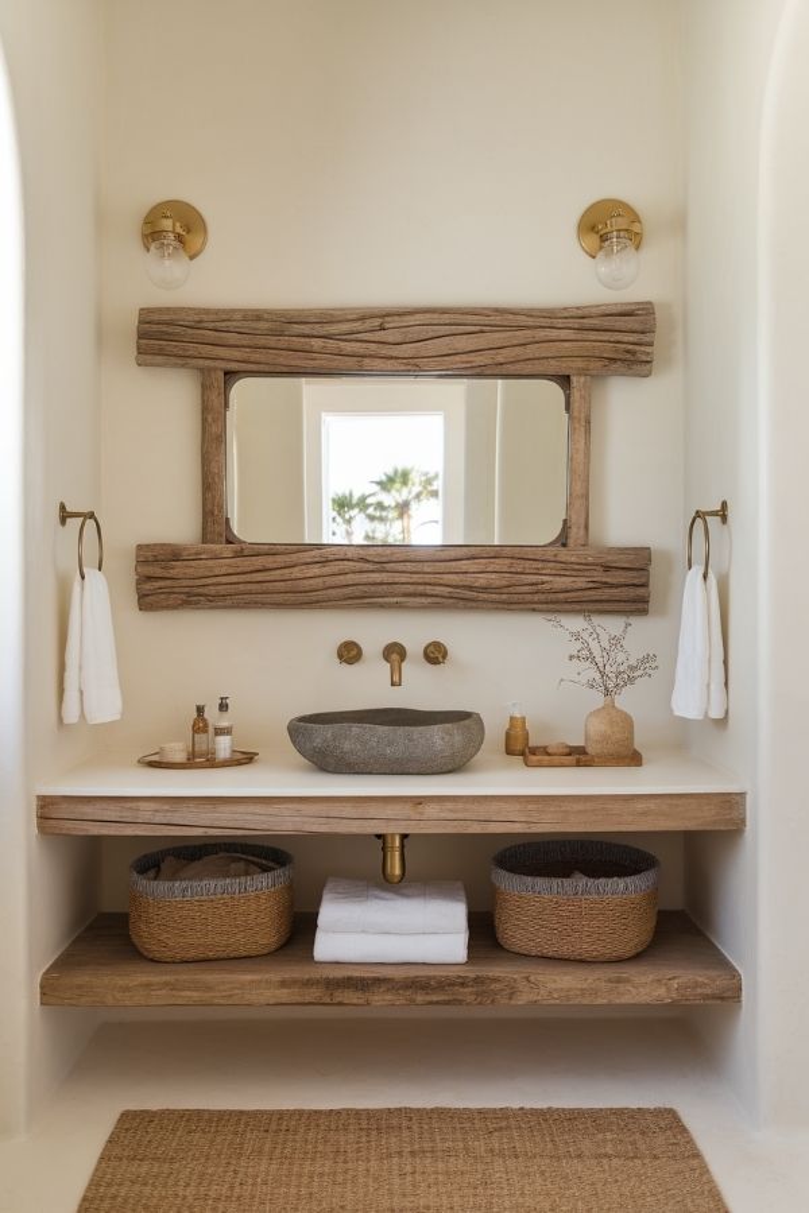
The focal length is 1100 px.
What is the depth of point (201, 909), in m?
2.479
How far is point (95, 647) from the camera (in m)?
2.518
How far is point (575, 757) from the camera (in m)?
2.658
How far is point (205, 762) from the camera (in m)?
2.656
